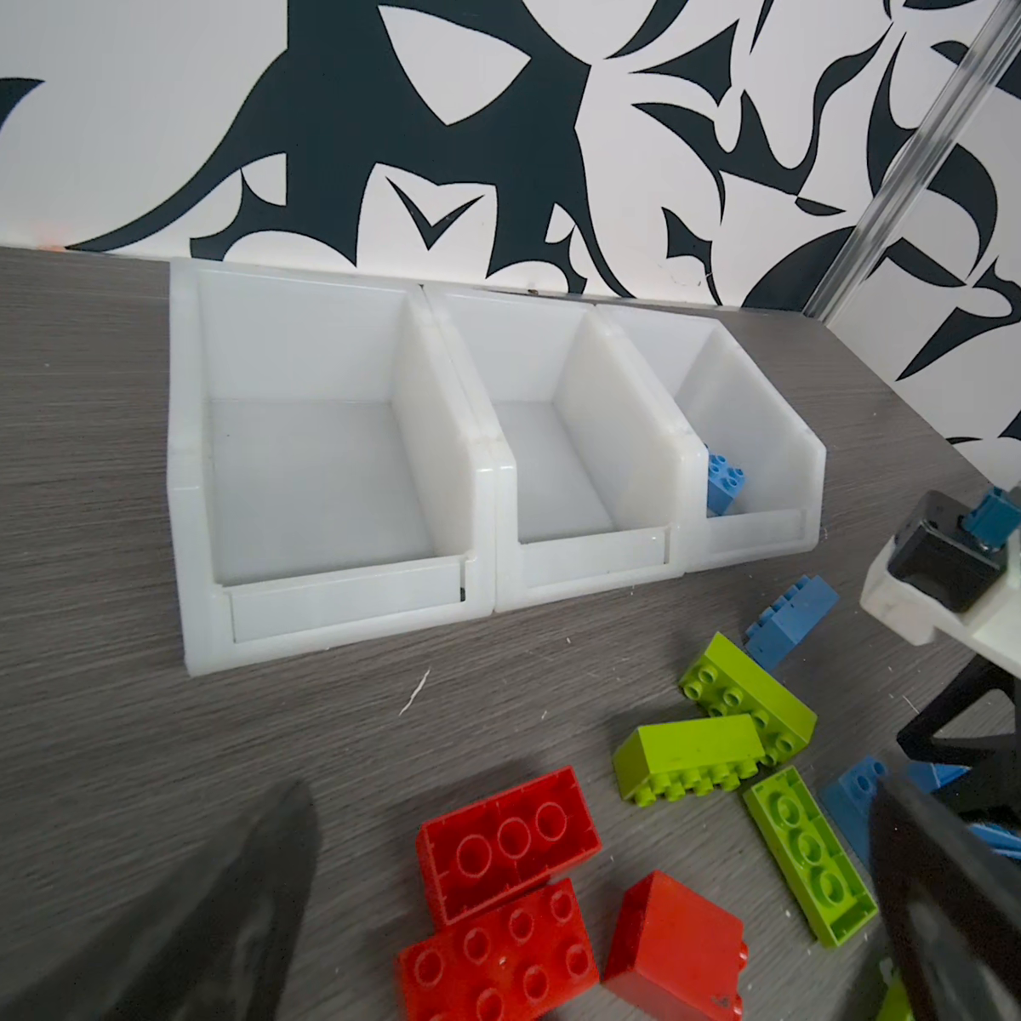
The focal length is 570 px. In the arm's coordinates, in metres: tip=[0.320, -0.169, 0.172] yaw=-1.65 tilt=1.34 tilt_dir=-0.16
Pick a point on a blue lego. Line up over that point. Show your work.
Blue lego: pixel (783, 625)
Spot straight below the gripper: (433, 998)
Offset right in the picture ≈ 0.168 m
Offset up in the picture ≈ 0.163 m
Picture right, in the arm's axes = (cos(yaw), sin(yaw)) = (cos(-1.65), sin(-1.65)) = (-0.079, -0.997)
Picture up, in the arm's axes = (-sin(yaw), cos(yaw)) = (0.997, -0.079)
Move = offset right × picture right + offset up × picture up = 0.168 × (-0.079, -0.997) + 0.163 × (0.997, -0.079) = (0.149, -0.180) m
New position = tip + move = (0.320, -0.169) + (0.149, -0.180) = (0.469, -0.349) m
Distance to move = √(0.149² + (-0.180)²) = 0.234 m
Lined up already (within 0.02 m)? 0.234 ≥ 0.02, so no
